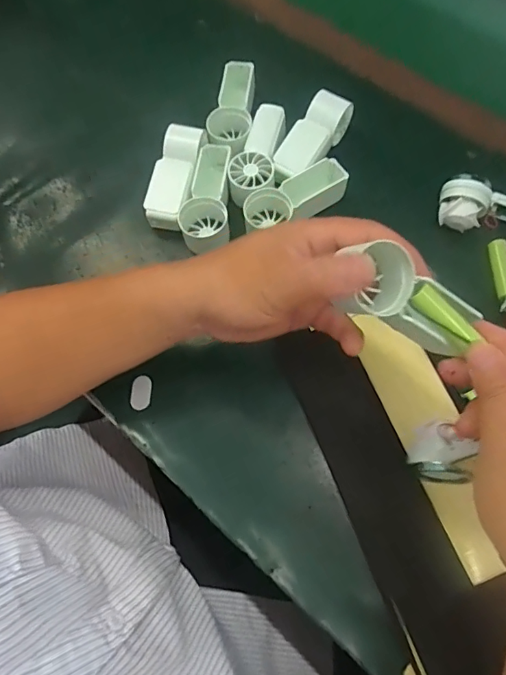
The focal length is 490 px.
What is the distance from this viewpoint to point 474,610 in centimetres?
35.8

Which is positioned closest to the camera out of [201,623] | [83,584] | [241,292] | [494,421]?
[494,421]

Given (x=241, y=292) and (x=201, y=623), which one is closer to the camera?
(x=241, y=292)

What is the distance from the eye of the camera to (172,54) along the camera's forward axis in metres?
0.67

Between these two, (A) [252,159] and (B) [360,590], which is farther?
(A) [252,159]

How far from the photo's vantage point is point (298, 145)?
0.42m

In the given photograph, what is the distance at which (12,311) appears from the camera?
0.33 metres

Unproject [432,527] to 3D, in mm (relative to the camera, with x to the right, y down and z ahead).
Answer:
(138, 145, 383)

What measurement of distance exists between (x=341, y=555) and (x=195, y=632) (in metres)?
0.11

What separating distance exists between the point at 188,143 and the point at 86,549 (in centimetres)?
32.5

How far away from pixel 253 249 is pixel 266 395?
155mm

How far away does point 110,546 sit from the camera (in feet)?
1.18

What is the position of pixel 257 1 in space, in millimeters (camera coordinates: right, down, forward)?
(5, -370, 531)

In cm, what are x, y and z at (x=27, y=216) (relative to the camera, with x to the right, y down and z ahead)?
(-20.0, -10.7, 43.7)

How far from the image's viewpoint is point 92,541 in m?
0.36

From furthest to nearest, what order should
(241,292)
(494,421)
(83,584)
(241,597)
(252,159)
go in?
(241,597) → (252,159) → (83,584) → (241,292) → (494,421)

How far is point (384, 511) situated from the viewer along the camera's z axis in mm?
396

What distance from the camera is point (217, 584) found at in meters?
0.47

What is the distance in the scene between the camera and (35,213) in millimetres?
438

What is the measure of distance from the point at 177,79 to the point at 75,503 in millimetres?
589

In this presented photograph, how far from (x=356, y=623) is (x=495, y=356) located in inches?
7.94

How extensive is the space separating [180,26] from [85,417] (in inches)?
20.25

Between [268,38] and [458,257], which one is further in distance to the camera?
[268,38]
